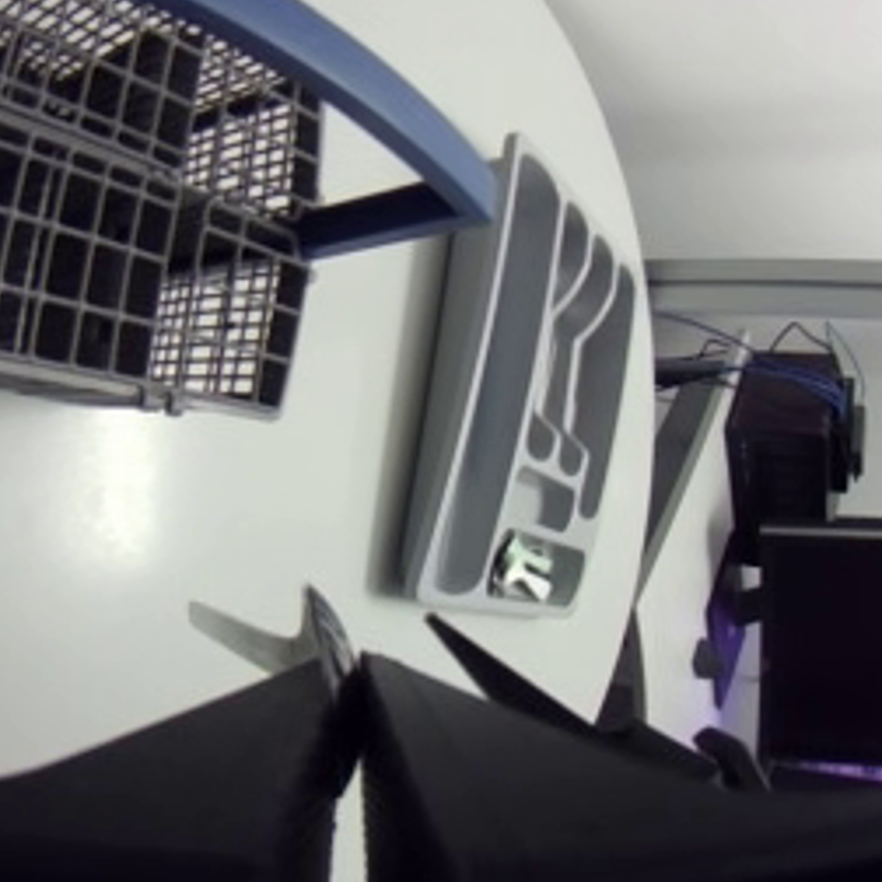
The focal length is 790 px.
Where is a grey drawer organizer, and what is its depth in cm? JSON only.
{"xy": [537, 313], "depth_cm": 61.2}
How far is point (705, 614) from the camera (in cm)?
132.5
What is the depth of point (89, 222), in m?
0.228
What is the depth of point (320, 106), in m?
0.301
